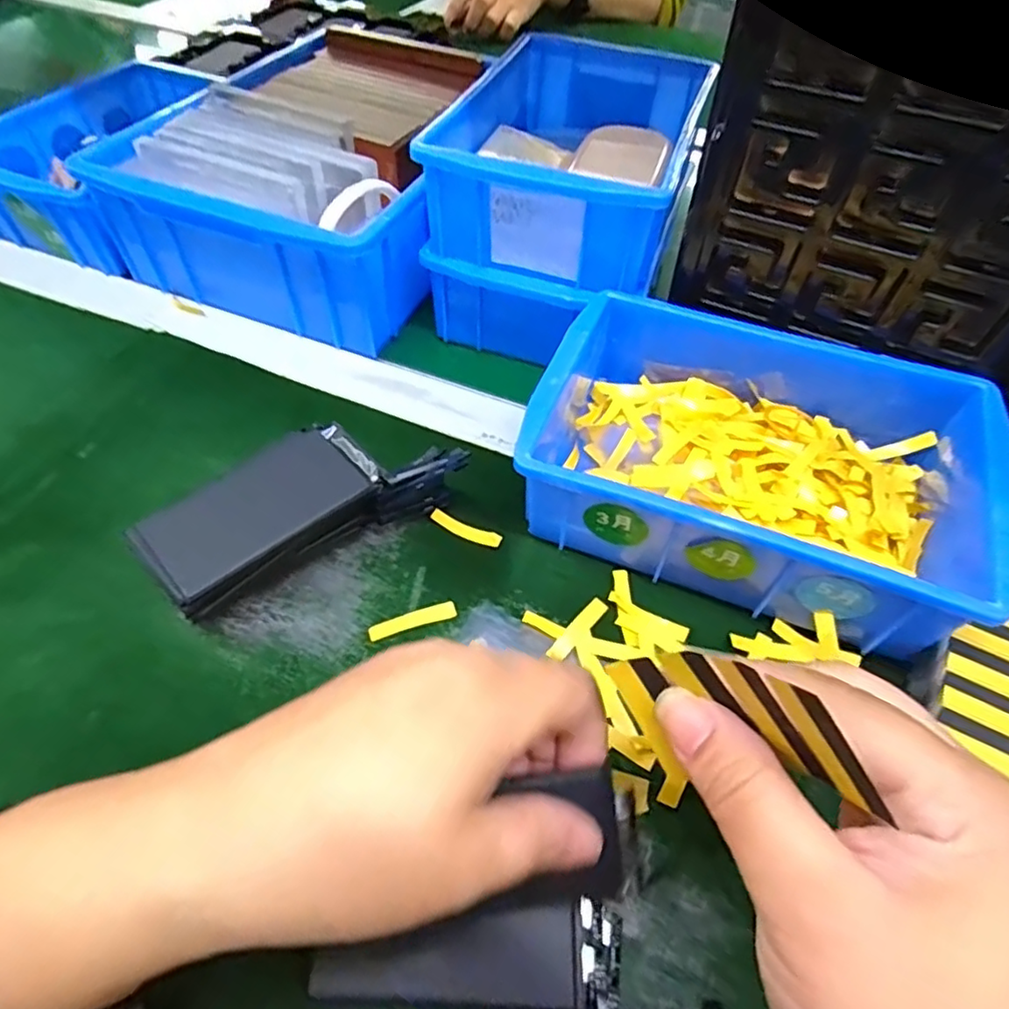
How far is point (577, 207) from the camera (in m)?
0.35
